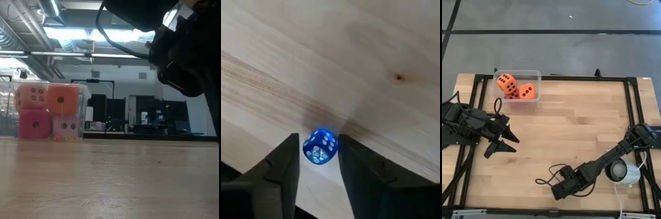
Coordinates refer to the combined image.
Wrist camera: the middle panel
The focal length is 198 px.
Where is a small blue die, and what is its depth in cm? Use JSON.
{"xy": [321, 146], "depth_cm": 9.5}
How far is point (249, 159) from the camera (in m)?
0.131
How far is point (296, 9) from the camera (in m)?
0.080
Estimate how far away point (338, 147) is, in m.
0.105
